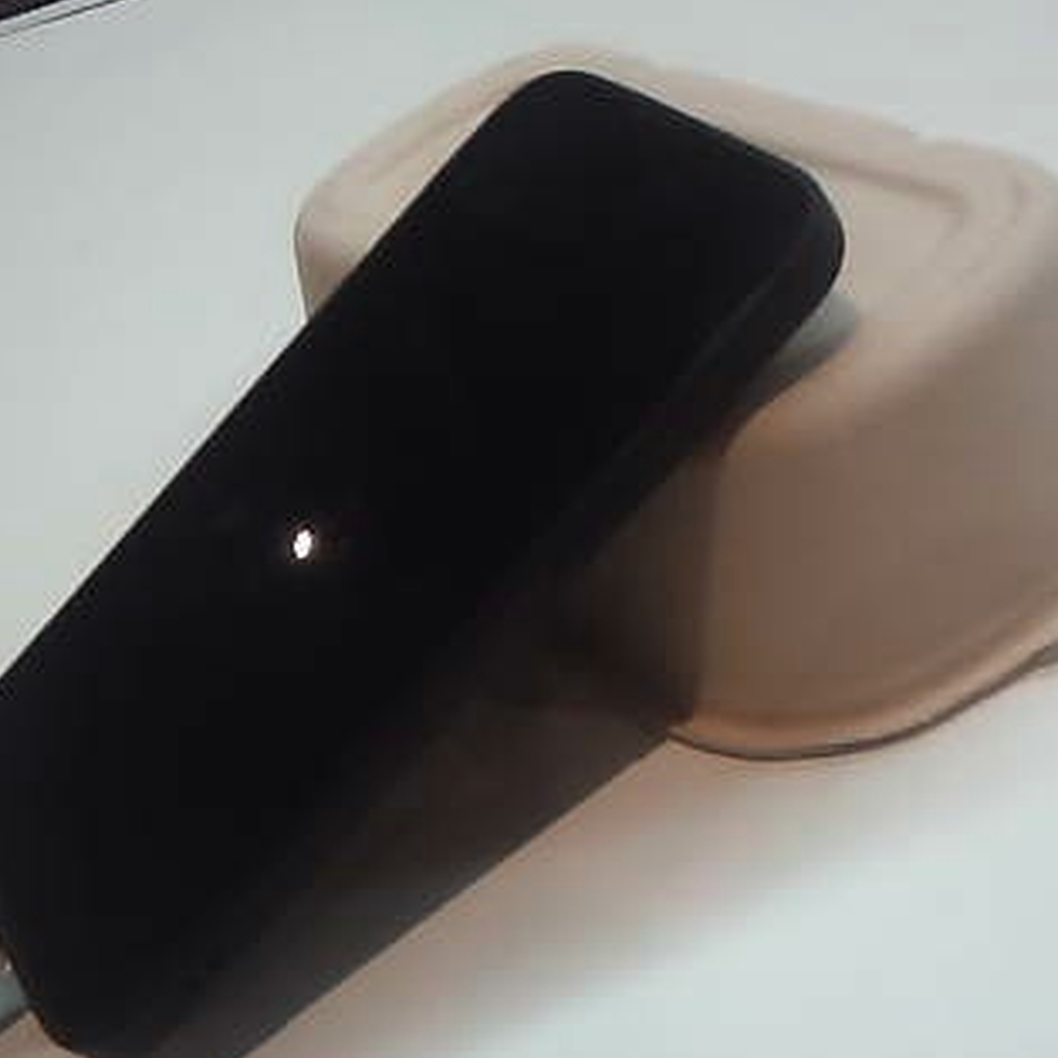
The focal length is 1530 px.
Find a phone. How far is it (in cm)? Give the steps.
Pixel: (163, 779)
Edges: (14, 963), (732, 136)
Apparent span = sqrt((732 - 14)^2 + (963 - 136)^2) = 1095 px
Actual span ≈ 16.5 cm
Distance from the camera = focal length * actual span / apparent span = 1530 * 16.5 / 1095 = 23.1 cm
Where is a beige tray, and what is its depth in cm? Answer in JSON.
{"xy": [961, 468], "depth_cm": 22.6}
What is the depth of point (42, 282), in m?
0.45
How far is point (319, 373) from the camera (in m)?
0.25
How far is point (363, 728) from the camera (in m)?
0.22
